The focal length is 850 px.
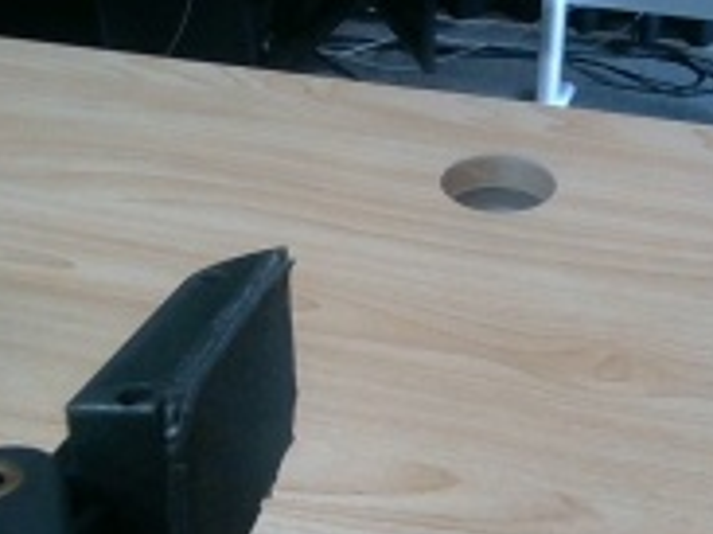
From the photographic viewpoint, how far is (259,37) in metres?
1.724

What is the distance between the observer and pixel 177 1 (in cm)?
158.3

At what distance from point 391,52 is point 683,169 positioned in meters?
1.762

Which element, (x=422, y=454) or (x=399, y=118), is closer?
(x=422, y=454)

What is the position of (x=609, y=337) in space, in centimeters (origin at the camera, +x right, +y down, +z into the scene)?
(8.5, 2.4, 27.6)

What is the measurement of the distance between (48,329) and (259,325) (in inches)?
8.94

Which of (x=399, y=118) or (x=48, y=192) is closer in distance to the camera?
(x=48, y=192)

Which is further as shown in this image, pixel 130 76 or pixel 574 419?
pixel 130 76

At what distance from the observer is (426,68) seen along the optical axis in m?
1.686

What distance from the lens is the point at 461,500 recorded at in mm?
226

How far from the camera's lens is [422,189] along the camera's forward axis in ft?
1.192

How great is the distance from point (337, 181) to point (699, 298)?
0.532 feet

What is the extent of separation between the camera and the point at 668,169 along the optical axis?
1.199 ft

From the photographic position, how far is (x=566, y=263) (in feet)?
1.023

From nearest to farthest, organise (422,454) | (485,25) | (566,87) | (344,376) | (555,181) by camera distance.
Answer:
(422,454)
(344,376)
(555,181)
(566,87)
(485,25)

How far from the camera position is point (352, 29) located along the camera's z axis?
85.52 inches

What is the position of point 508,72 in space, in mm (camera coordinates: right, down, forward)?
(355, -452, 1937)

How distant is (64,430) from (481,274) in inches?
5.79

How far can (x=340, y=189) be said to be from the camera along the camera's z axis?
36.7cm

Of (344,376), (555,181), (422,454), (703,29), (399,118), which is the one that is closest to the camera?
(422,454)

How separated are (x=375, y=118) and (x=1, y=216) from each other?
172 millimetres

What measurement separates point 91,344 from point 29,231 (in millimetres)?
83

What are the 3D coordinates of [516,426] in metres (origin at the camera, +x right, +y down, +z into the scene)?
(0.048, 0.047, 0.246)
